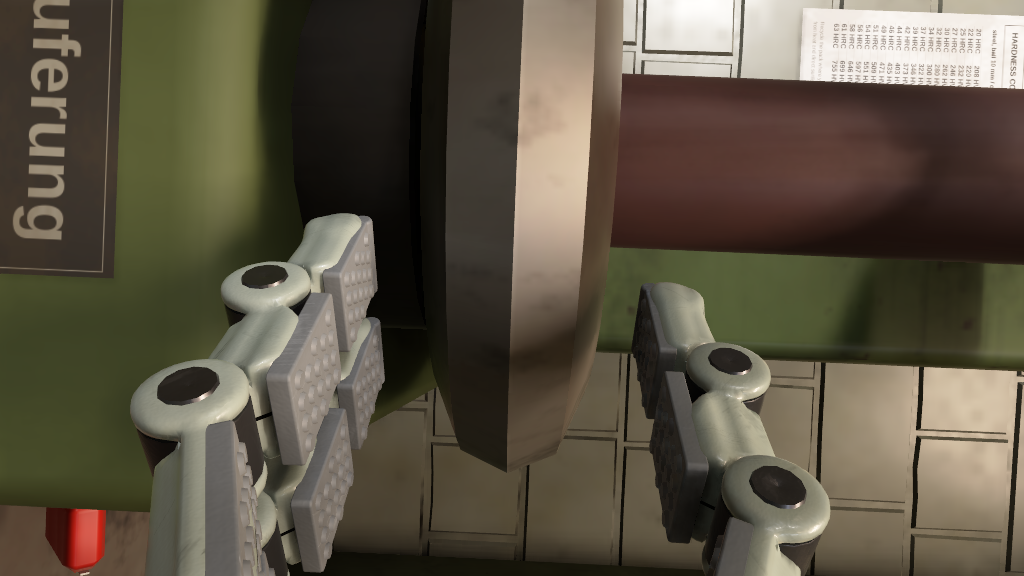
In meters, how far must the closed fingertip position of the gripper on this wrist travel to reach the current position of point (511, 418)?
0.02

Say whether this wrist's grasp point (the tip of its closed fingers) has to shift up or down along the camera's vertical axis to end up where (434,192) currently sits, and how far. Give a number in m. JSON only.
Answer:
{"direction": "up", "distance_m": 0.029}

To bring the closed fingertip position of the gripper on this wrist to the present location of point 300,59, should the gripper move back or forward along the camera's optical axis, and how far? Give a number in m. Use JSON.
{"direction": "forward", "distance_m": 0.022}

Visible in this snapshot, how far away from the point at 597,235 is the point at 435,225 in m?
0.04

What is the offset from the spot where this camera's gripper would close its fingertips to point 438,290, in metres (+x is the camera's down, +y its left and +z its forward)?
(-0.008, 0.015, 0.000)

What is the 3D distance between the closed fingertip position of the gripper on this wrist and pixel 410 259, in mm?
46

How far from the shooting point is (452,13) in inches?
5.05

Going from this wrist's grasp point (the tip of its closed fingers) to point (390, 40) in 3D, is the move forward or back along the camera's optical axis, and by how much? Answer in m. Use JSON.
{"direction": "forward", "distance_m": 0.023}

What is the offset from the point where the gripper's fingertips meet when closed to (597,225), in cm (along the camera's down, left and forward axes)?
(-2.2, -2.0, -0.5)

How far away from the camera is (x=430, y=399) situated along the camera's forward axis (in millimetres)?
870

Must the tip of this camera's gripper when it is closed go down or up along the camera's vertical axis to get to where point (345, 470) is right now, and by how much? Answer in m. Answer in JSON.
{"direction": "down", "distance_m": 0.026}

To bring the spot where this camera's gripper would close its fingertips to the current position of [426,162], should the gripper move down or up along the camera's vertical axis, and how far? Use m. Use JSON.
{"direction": "up", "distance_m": 0.036}

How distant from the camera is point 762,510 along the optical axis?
0.299 feet

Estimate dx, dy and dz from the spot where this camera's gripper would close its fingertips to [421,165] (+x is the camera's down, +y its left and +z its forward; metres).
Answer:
(-0.036, 0.019, 0.002)

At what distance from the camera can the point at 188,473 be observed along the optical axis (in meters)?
0.08

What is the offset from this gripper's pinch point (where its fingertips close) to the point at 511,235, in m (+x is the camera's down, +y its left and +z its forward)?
(-0.019, -0.001, -0.018)

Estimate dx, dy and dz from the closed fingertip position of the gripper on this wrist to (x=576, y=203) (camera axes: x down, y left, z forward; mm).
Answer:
(-25, -14, -15)

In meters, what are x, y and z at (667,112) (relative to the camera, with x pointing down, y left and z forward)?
(-0.053, -0.047, 0.198)

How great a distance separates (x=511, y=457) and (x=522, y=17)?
107 millimetres
